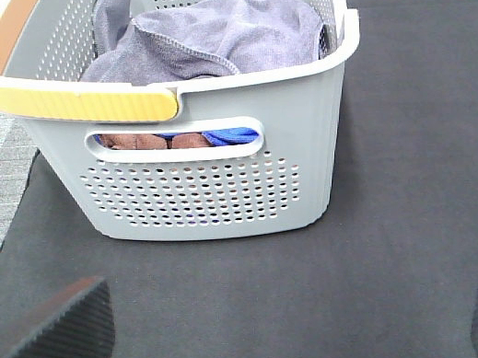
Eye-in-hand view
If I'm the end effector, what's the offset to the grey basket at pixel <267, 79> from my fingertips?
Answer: 0.5 in left; 1.4 in up; 7.2 in forward
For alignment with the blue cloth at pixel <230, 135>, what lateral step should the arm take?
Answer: 2.1 in left
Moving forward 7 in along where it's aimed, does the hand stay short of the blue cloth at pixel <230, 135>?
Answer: yes
